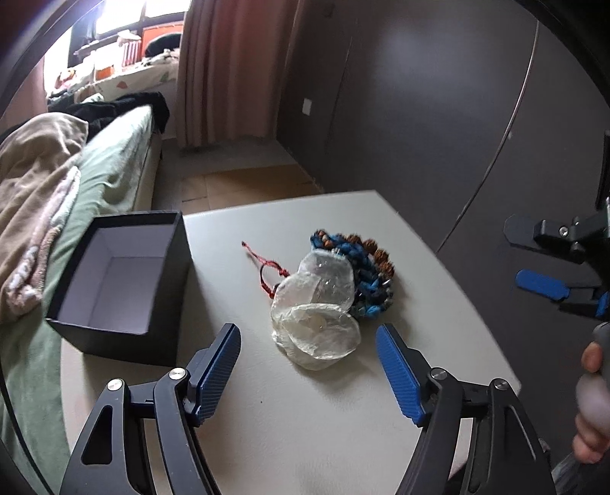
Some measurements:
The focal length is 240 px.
By my estimate, the table seen at 305,427 is 5.5 inches from the camera.
Relative to the camera, the open box seen at 118,282 sits at a depth of 7.0 inches.
Taking depth into account, the jewelry seen at 366,274 and the table seen at 305,427 are 5.3 inches apart.
The picture puts the point at 343,446 at a depth of 5.2 inches.
The camera depth at the jewelry seen at 366,274 is 7.9 inches.
For the point at 331,270 versus the point at 216,272, closer to the camera is the point at 331,270.
Between the point at 287,394 and the point at 248,286, the greater distance from the camera belongs to the point at 248,286.
